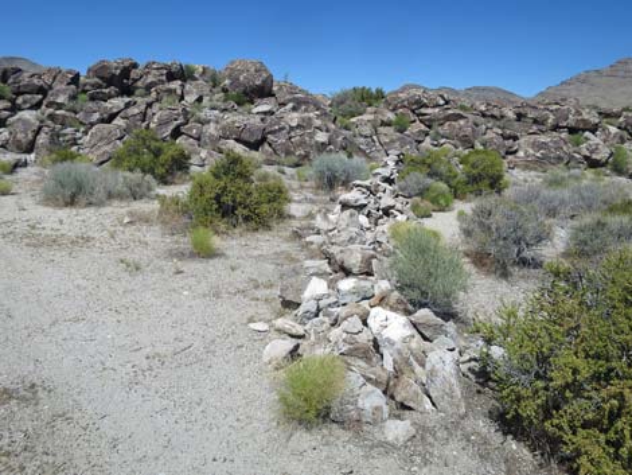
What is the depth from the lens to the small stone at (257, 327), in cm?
499.6
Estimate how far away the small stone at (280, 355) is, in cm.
429.7
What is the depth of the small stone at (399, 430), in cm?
325.0
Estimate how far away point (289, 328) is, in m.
4.789
